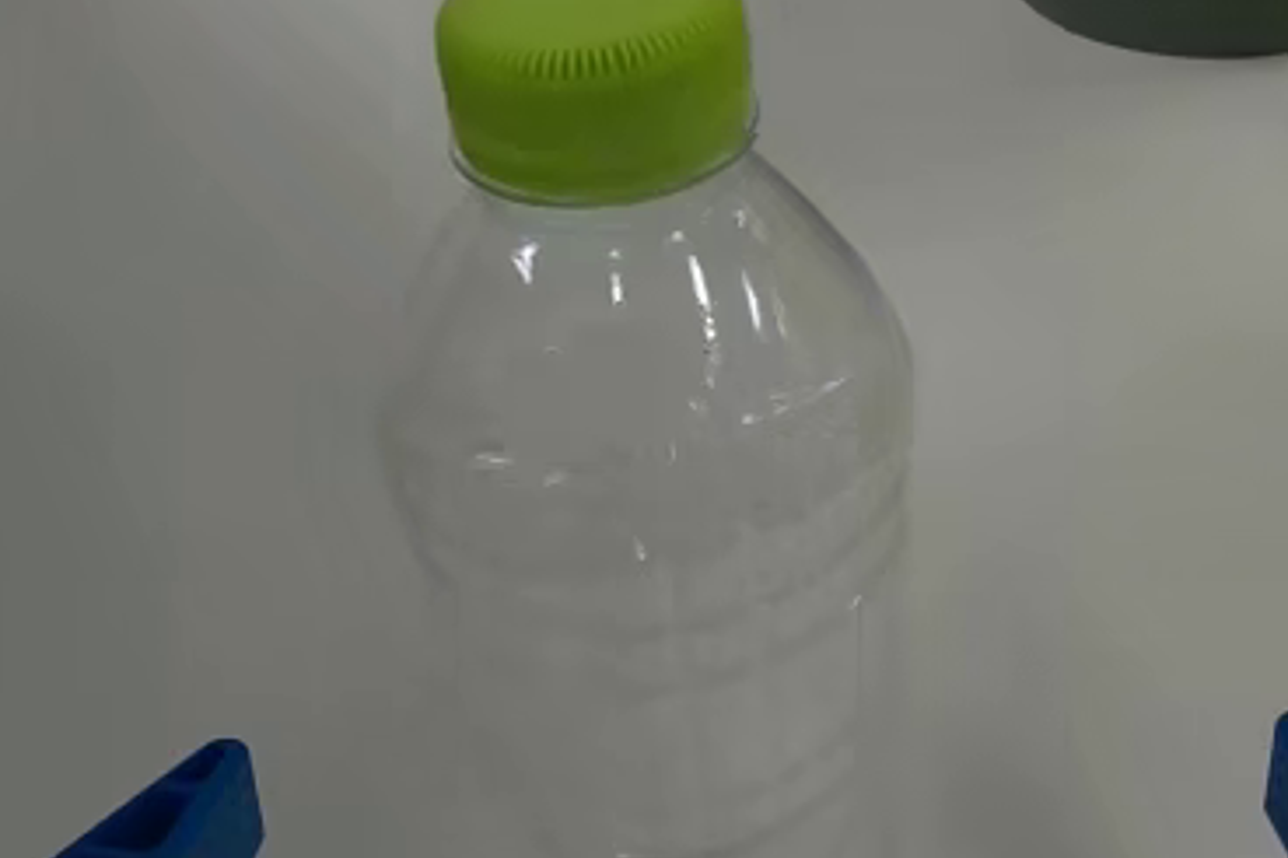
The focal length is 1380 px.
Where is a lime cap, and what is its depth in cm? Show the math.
Pixel: (617, 64)
Endpoints: (444, 88), (747, 58)
Size in the image = sqrt((747 - 444)^2 + (88 - 58)^2) = 304 px
Real size: about 2.9 cm
Depth = focal length * real size / size in the image = 1380 * 2.9 / 304 = 13.2 cm
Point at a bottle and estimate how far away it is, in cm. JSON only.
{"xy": [652, 453], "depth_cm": 14.0}
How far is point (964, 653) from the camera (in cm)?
32.6
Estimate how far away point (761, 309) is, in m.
0.14
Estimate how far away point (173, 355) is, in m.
0.42
